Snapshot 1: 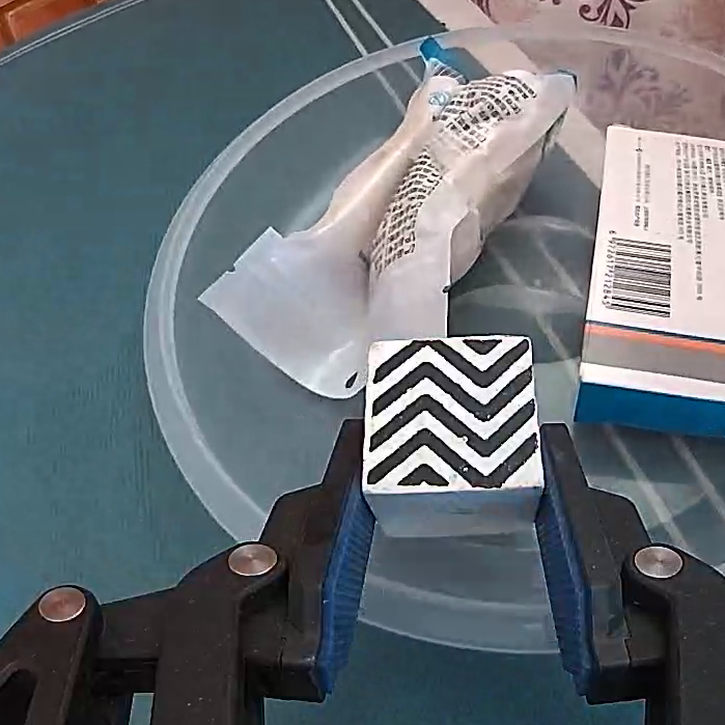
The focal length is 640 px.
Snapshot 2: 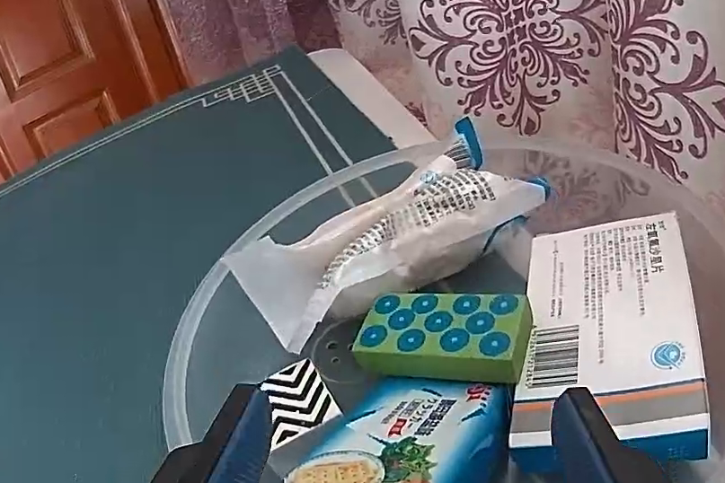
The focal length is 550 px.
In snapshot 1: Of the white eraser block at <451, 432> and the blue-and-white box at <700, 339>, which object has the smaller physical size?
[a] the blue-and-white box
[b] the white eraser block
b
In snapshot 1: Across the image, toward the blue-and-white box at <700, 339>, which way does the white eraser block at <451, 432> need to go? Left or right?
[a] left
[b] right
b
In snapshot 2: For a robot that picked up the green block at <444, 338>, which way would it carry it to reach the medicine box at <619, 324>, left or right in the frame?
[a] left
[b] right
b
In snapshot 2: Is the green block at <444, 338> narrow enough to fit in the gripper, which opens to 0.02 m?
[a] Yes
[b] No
b
